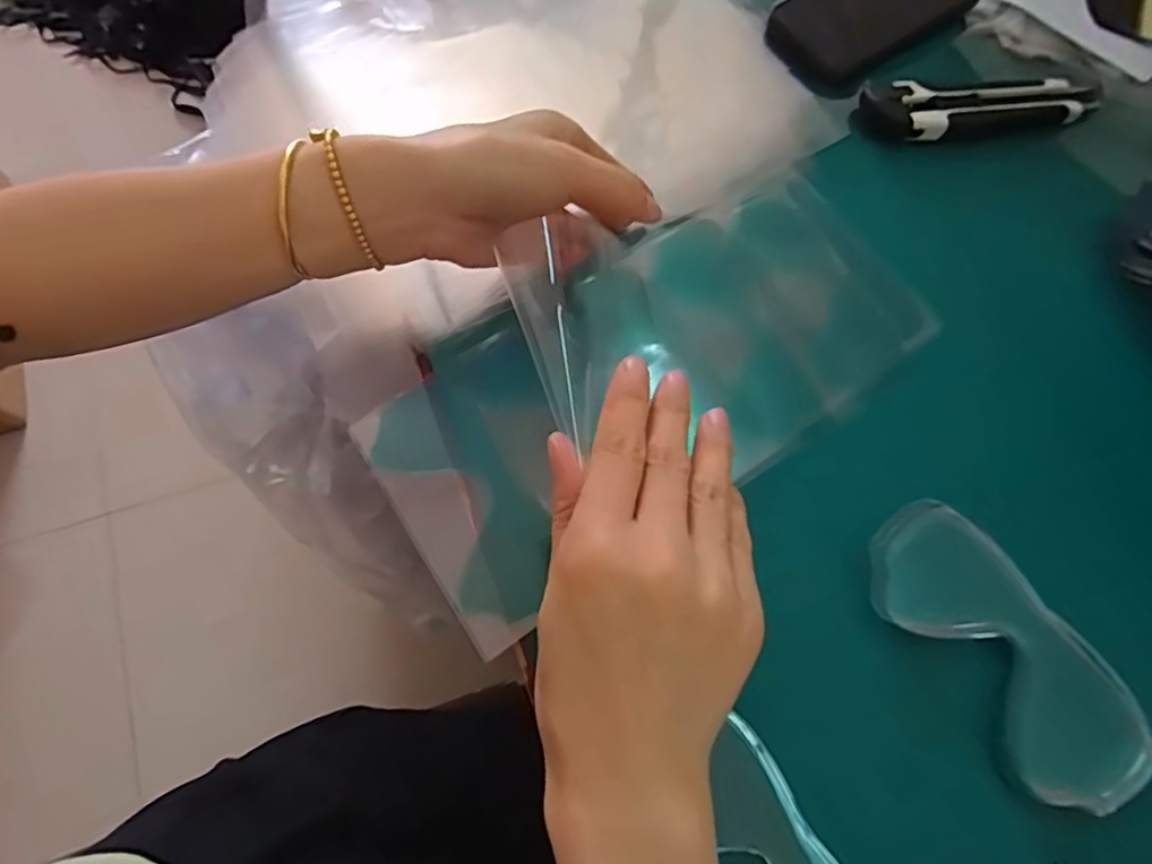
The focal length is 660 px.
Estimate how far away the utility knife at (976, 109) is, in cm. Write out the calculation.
Edges: (854, 110), (1097, 109)
Physical size across the view ≈ 15.8 cm
Size in the image = √((1097 − 854)² + (110 − 109)²) = 243 px
Depth = focal length × physical size / size in the image = 660 × 15.8 / 243 = 42.9 cm
